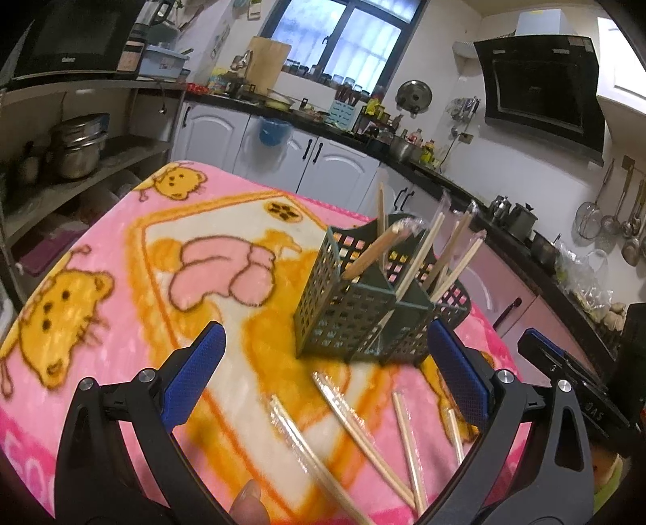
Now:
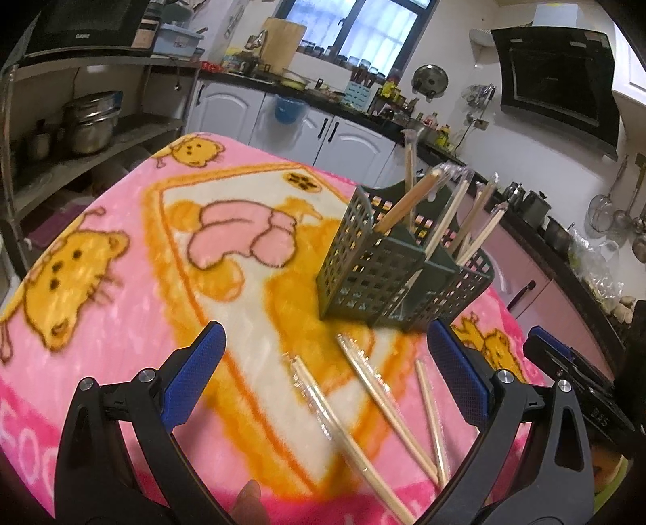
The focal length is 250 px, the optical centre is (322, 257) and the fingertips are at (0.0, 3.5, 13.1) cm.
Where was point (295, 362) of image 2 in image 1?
[272, 401]
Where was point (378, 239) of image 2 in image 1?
[347, 285]
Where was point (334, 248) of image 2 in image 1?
[308, 288]
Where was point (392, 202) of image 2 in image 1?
[364, 244]
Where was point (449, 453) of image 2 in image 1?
[427, 479]
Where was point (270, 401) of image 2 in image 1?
[249, 437]
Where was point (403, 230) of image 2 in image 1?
[374, 271]
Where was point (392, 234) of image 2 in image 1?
[361, 281]
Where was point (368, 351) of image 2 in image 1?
[344, 387]
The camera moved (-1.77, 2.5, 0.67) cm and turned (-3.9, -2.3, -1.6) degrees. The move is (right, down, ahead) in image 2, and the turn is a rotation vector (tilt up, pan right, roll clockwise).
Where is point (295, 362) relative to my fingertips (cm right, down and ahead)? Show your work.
Same point in image 1: (272, 401)
Lens distortion: too large to triangulate
Estimated depth ~ 19.8 cm
Right of the camera ~ -2.3 cm
Down from the camera ~ 9.0 cm
Offset = (right, down, depth) - fingertips = (-2.3, 9.0, 19.8) - (0.0, 3.5, 13.1) = (-2.3, 5.5, 6.7) cm
Would the fingertips close on that exact spot? no
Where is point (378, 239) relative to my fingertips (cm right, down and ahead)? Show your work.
Same point in image 1: (347, 285)
Lens distortion: small
Corrected for the turn = (347, 285) rotated by (3.9, 2.3, 1.6) degrees = (356, 269)
Disparity in y = 269 - 239 = 30 px
Pixels from centre = 269 - 257 = 12 px
Depth = (focal length * move down - pixels from centre * move ahead) / disparity = (250 * 2.5 - 12 * 0.67) / 30 = (625 - 8.04) / 30 = 616.96 / 30 = 20.6 cm
Right of the camera = (x - centre x) * depth / focal length = (378 - 322) * 20.6 / 250 = 4.6 cm
Down from the camera = (y - centre y) * depth / focal length = (239 - 257) * 20.6 / 250 = -1.5 cm
Offset = (right, down, depth) - fingertips = (4.6, -1.5, 20.6) - (0.0, 3.5, 13.1) = (4.6, -5.0, 7.5) cm
Would the fingertips close on that exact spot? no
